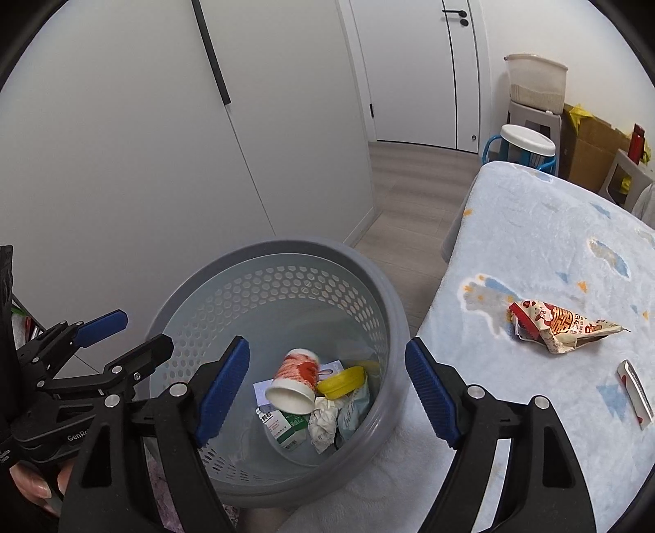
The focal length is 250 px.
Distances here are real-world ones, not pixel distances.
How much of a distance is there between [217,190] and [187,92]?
8.22 inches

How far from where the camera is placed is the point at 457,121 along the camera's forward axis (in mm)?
1277

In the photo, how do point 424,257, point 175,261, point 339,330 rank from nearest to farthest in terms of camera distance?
point 339,330 → point 175,261 → point 424,257

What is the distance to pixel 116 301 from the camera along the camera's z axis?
31.8 cm

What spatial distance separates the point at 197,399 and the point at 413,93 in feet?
6.119

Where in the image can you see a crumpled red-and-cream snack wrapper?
(556, 325)

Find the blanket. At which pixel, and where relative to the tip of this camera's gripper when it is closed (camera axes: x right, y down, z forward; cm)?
(532, 229), offset (25.2, -9.2, 10.2)

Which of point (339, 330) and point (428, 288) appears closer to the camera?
point (339, 330)

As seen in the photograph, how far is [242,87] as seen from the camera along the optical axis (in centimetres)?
38.5

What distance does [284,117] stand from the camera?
1.654 ft

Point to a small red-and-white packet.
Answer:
(634,393)

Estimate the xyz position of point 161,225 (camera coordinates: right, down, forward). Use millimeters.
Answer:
(-291, -86, 365)

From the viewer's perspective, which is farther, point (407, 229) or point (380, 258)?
point (407, 229)

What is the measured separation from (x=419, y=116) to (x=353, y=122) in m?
1.053

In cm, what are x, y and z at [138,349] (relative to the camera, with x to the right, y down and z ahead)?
(-11.3, 4.5, 11.5)

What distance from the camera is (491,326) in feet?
0.560

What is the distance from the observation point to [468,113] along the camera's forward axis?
118.5 centimetres

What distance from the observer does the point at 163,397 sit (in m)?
0.063

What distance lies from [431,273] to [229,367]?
82.7cm

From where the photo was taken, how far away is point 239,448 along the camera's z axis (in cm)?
27.5
